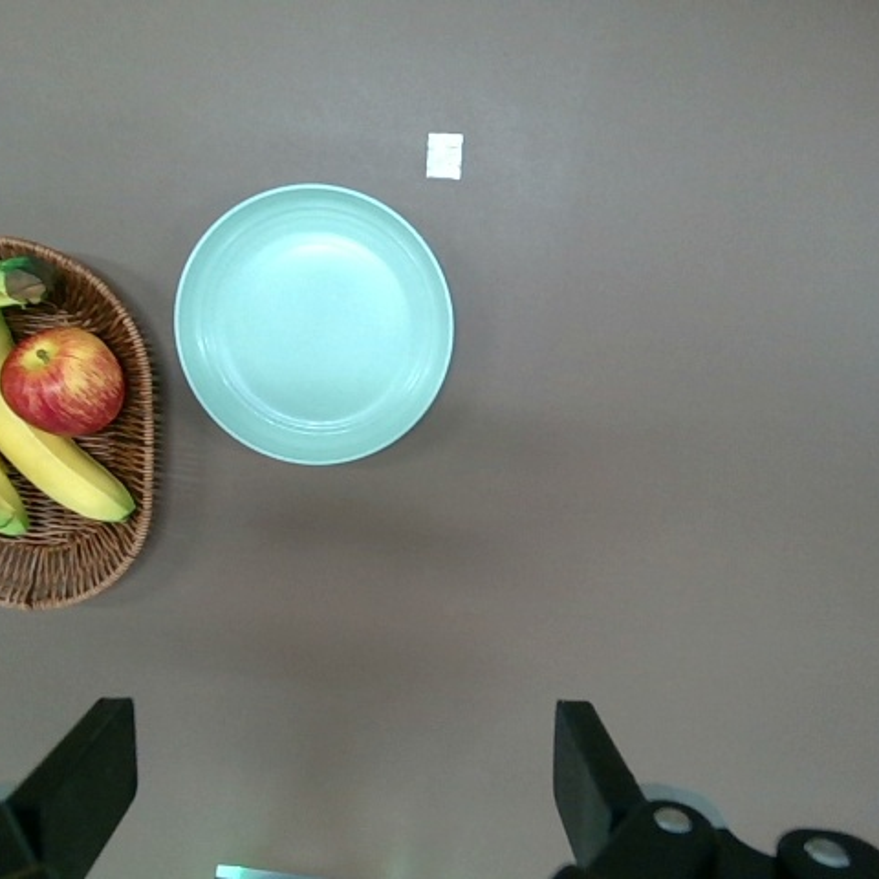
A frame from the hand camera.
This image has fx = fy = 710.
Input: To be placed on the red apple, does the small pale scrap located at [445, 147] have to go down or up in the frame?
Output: down
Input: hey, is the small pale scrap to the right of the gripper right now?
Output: yes
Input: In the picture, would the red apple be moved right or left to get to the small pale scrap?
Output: right
